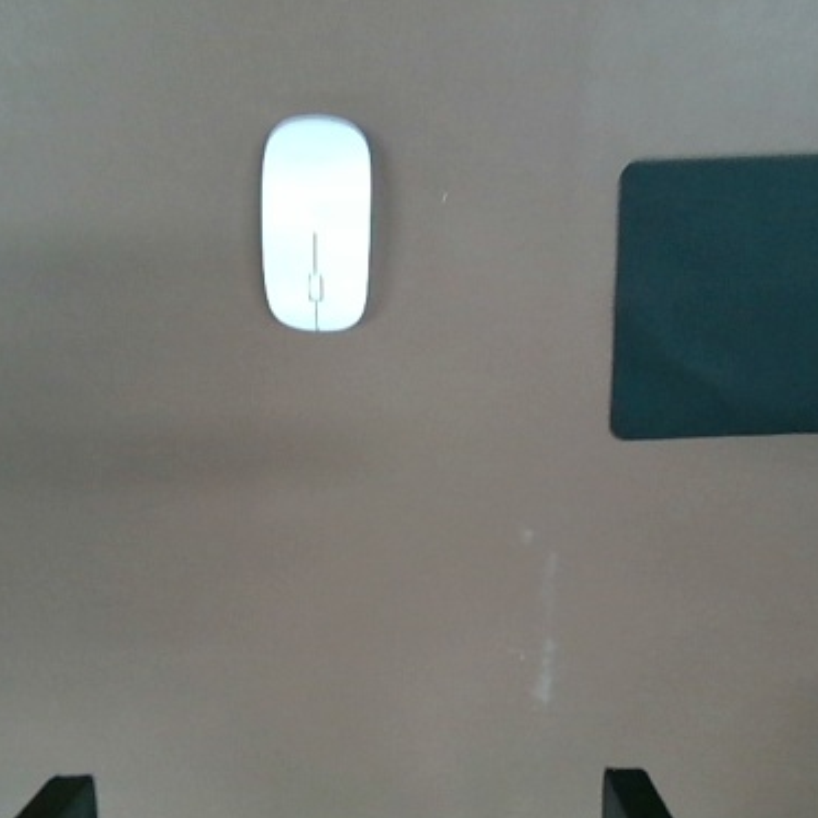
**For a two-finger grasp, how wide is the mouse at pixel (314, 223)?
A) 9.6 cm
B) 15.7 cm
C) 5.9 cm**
C) 5.9 cm

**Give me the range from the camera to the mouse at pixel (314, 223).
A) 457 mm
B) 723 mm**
A) 457 mm

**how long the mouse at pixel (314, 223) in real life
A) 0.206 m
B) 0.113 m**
B) 0.113 m

